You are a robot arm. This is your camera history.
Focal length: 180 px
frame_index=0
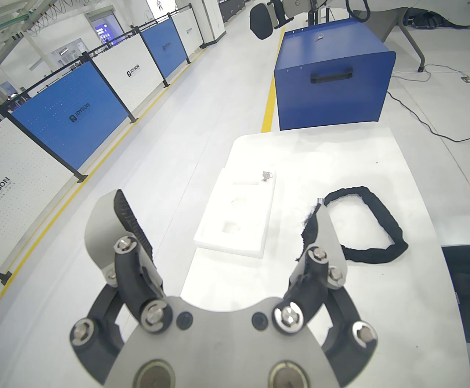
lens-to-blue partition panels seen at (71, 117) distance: 2.32 m.
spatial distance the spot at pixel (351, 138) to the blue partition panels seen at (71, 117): 3.24 m.
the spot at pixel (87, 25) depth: 3.42 m.
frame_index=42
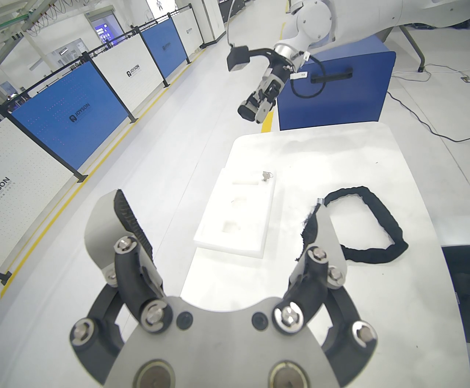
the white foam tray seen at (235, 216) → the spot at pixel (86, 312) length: 1.43 m.
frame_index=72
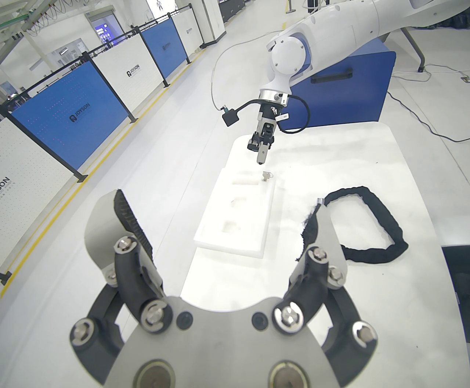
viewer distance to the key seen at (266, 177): 0.59 m.
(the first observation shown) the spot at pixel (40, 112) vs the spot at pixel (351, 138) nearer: The spot at pixel (351, 138).
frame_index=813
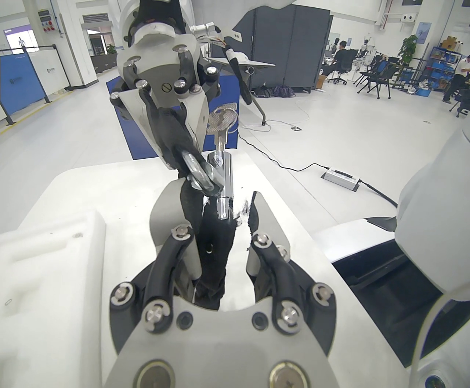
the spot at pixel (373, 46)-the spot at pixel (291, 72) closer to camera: The spot at pixel (291, 72).
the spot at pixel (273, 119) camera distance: 2.79 m.
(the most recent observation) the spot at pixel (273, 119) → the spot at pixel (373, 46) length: 5.76 m.
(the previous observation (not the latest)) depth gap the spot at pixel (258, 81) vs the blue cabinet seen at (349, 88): 1.98 m.
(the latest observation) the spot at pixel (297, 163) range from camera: 1.77 m.
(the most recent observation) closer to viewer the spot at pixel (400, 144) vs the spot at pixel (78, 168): The spot at pixel (78, 168).
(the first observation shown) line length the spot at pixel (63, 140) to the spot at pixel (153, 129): 1.21 m.
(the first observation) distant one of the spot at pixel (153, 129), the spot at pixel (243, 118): The spot at pixel (153, 129).
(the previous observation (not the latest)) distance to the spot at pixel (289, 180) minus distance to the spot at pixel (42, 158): -1.47 m.
